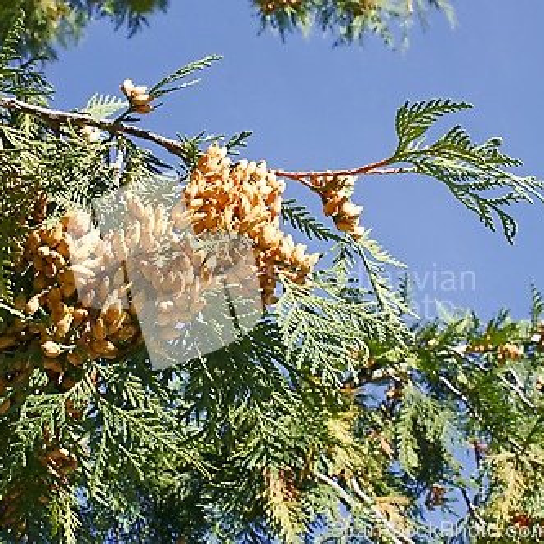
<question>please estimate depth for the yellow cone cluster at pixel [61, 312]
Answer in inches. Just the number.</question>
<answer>18.4</answer>
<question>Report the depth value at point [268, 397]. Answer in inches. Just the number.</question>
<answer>20.0</answer>
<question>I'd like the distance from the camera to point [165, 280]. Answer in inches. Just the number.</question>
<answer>18.4</answer>
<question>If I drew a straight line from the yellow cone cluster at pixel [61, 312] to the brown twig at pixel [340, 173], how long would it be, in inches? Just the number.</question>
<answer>5.0</answer>
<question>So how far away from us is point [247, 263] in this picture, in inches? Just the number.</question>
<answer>19.0</answer>
